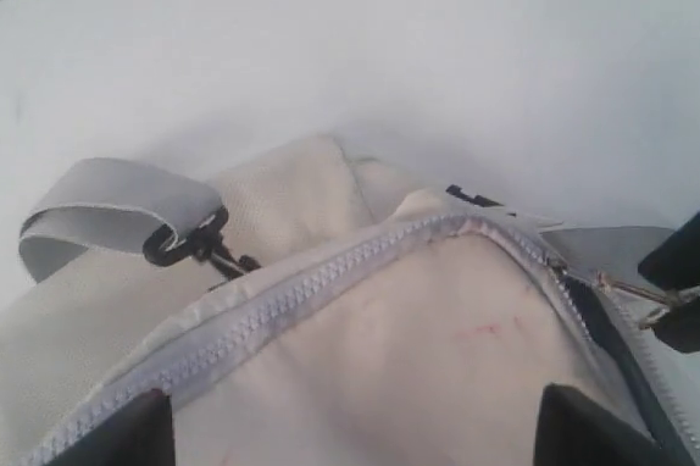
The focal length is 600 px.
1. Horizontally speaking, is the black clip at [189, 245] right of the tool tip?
No
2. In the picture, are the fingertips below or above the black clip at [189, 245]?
Below
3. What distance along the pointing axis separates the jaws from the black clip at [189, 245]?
14.6 centimeters
